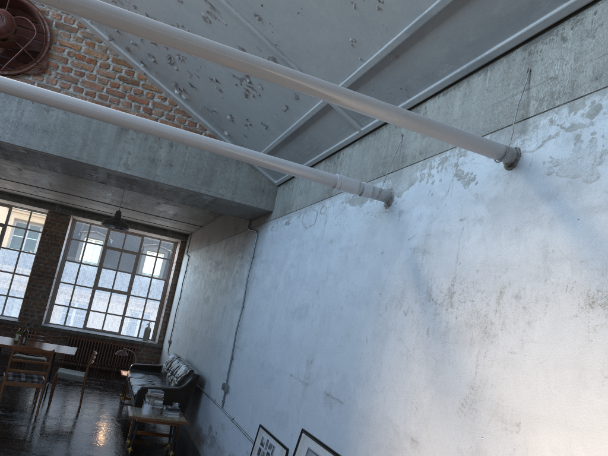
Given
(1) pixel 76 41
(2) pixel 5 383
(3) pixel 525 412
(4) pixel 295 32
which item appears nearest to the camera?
(3) pixel 525 412

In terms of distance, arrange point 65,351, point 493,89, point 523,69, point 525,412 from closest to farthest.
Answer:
point 525,412
point 523,69
point 493,89
point 65,351

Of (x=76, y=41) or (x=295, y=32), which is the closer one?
(x=295, y=32)

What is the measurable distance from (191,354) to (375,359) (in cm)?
709

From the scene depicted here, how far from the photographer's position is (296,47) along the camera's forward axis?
422 cm

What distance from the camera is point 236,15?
4.30 meters

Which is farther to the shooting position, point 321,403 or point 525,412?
point 321,403

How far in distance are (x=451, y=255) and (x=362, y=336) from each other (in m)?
1.09

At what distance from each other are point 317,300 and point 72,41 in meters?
4.42

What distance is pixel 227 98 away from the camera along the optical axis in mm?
5763

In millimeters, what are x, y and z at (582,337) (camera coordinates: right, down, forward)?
(1117, 439, 2110)

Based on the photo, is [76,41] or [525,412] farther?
[76,41]

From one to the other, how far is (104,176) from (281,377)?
3.52m

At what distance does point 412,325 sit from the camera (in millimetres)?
3264

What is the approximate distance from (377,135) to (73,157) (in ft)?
12.2

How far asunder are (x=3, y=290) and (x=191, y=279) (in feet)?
18.0

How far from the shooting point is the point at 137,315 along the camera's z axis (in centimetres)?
1484

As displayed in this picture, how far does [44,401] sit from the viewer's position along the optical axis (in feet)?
29.2

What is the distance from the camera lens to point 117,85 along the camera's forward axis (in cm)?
651

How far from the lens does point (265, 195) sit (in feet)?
22.7

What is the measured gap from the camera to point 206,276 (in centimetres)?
1049

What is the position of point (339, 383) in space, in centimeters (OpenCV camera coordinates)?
(27, 118, 399)

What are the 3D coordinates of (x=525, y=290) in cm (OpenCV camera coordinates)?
(103, 29, 246)
